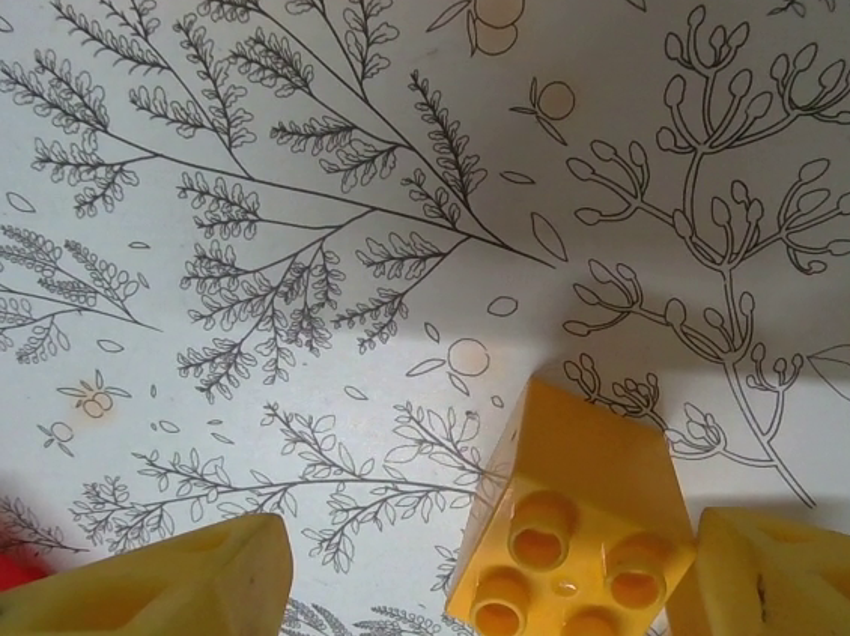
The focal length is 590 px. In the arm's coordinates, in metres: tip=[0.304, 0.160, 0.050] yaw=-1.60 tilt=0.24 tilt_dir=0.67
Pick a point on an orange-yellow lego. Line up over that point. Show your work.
Orange-yellow lego: at (576, 548)
Going straight down, the gripper lands at: (494, 532)
Gap right in the picture ~ 0.013 m
Gap up in the picture ~ -0.001 m
Picture right, in the arm's axes = (cos(yaw), sin(yaw)) = (cos(-1.60), sin(-1.60)) = (-0.029, -1.000)
Picture up, in the arm's axes = (-sin(yaw), cos(yaw)) = (1.000, -0.029)
Move = gap right * picture right + gap up * picture up = 0.013 * (-0.029, -1.000) + (-0.001) * (1.000, -0.029) = (-0.001, -0.013) m
Goal = tip + move = (0.304, 0.160) + (-0.001, -0.013) = (0.303, 0.147) m
Distance to move = sqrt((-0.001)**2 + (-0.013)**2) = 0.013 m
Lined up already (within 0.02 m)? 0.013 < 0.02, so yes
